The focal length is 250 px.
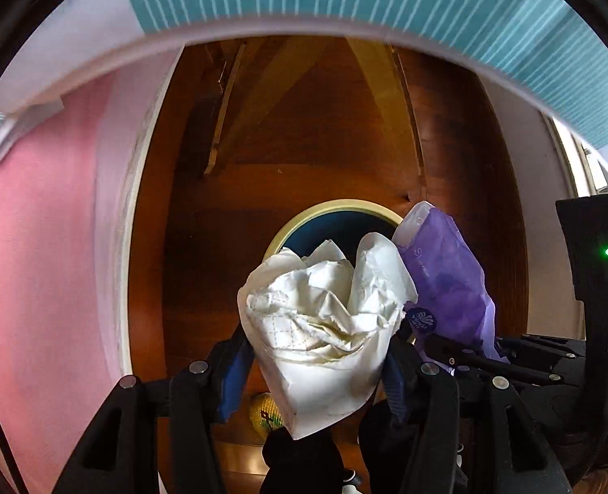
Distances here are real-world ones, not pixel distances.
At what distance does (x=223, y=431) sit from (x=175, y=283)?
1.256 feet

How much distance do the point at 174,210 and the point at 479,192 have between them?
2.746ft

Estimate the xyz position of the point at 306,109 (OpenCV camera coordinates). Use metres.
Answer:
(0.004, -0.367, 0.599)

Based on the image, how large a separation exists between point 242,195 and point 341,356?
0.525 meters

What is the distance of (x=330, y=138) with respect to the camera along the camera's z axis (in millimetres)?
590

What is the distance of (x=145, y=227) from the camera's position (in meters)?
0.345

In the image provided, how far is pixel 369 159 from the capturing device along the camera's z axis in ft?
1.934

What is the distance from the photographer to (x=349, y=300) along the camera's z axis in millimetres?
84

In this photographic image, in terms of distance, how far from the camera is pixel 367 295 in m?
0.082

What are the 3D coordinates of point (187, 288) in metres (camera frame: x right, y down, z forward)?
(-0.262, 0.091, 0.519)

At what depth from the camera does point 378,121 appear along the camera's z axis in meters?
0.612

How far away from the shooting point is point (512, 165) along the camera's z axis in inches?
21.55

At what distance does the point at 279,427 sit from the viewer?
441mm

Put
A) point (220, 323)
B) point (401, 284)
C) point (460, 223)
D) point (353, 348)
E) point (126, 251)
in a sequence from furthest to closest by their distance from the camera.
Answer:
point (460, 223) → point (220, 323) → point (126, 251) → point (401, 284) → point (353, 348)

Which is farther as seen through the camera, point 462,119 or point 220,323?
point 462,119

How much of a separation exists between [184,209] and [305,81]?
0.489m

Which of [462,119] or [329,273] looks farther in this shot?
[462,119]

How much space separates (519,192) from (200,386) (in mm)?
848

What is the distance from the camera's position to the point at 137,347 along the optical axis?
285 mm

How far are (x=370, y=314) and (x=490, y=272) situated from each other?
716mm

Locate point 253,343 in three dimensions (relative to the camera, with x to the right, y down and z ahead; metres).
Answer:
(-0.018, 0.035, 0.085)

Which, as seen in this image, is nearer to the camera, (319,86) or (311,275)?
(311,275)

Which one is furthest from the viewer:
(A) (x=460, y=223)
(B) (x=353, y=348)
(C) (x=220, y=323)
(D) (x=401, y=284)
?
(A) (x=460, y=223)
